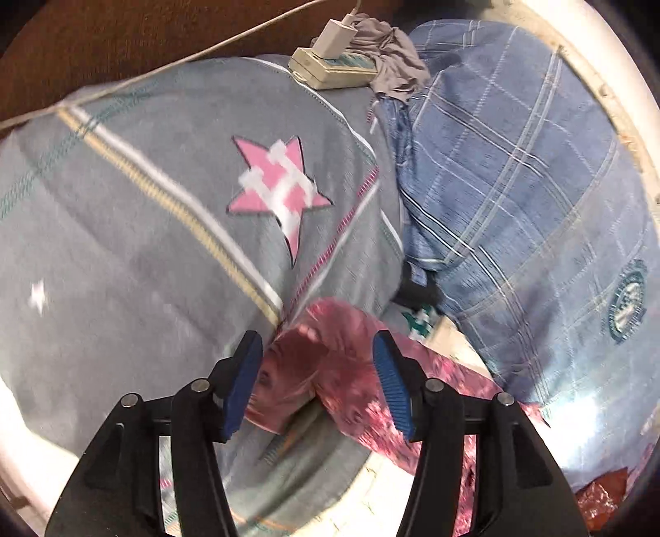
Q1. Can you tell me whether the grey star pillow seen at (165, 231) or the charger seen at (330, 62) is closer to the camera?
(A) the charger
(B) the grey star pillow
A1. B

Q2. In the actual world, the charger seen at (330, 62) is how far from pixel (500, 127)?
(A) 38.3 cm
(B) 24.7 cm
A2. B

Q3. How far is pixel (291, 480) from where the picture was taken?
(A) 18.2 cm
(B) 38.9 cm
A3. A

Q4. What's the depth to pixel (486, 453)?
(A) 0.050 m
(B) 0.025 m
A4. A

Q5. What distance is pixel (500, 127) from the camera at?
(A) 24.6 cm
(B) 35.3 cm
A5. A

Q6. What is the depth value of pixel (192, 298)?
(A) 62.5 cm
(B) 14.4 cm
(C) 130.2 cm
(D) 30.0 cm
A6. B

